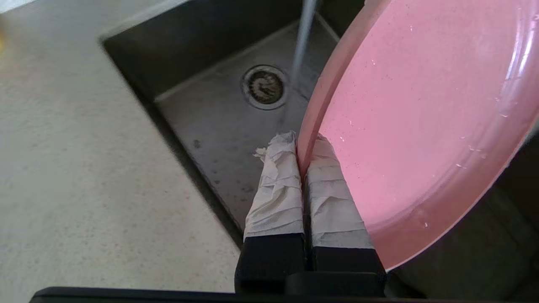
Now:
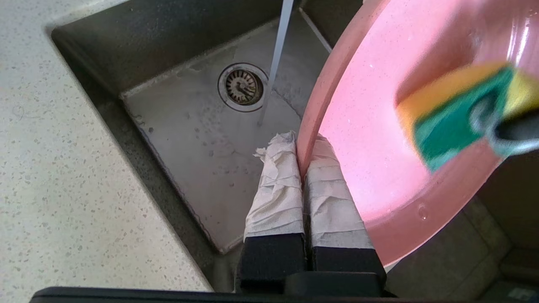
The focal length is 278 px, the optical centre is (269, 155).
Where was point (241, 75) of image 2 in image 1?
[262, 77]
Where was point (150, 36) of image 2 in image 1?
[181, 44]
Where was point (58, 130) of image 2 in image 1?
[112, 126]
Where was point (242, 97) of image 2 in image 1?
[264, 97]
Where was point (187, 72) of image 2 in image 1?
[213, 76]
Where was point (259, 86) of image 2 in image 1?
[280, 85]
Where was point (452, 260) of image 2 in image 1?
[478, 257]
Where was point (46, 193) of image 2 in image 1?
[105, 179]
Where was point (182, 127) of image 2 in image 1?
[210, 126]
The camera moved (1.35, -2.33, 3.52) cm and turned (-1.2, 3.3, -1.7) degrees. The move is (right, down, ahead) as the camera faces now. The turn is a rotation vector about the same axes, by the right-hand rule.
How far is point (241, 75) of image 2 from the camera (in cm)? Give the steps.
Same point in image 1: (262, 77)
Lens distortion: small
With the camera's turn undone = (262, 77) rotated by (1.2, -3.3, 1.7) degrees = (248, 70)
Disparity in x = 248 - 241 = 7 px, too small to triangulate
Depth ≈ 59.6 cm
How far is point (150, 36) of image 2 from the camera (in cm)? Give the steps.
Same point in image 1: (181, 44)
Lens distortion: small
With the camera's turn undone = (181, 44) rotated by (1.2, -3.3, 1.7) degrees = (166, 32)
Disparity in x = 166 - 150 = 16 px
Pixels from centre = 166 - 269 = -103 px
Depth = (focal length × move right - pixels from centre × move ahead) / disparity = (278 × 1.35 - (-103) × 3.52) / 16 = (375.3 - (-362.56)) / 16 = 737.86 / 16 = 46.1 cm
